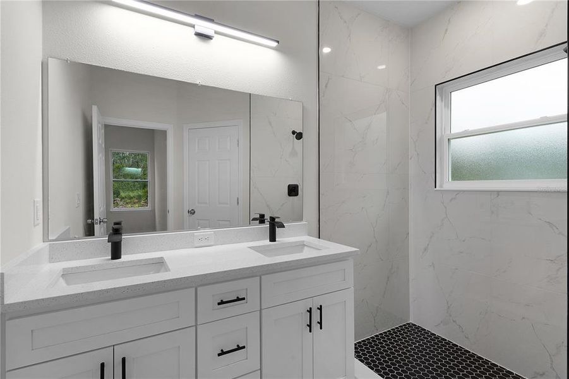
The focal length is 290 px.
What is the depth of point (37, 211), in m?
1.330
